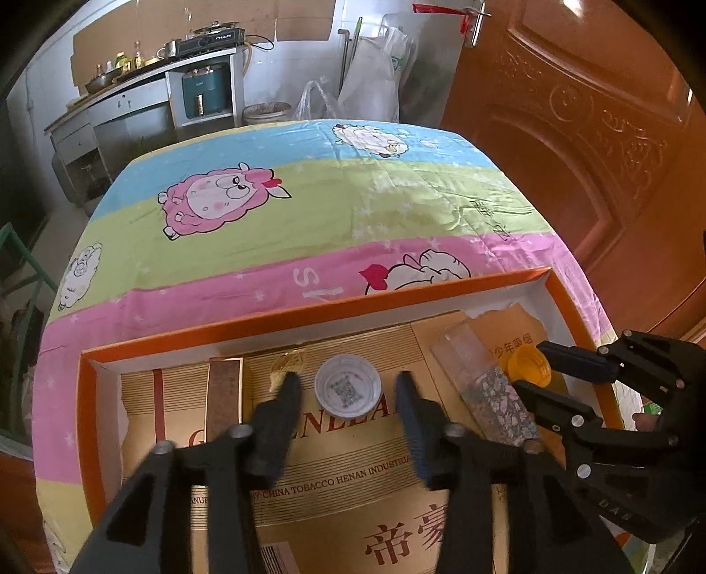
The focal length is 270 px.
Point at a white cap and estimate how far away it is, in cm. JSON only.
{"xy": [347, 383], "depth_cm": 12.3}
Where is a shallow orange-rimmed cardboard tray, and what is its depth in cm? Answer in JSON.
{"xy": [320, 530], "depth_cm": 8.8}
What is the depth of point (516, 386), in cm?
12.7
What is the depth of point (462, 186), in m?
0.26
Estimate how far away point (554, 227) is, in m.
0.45
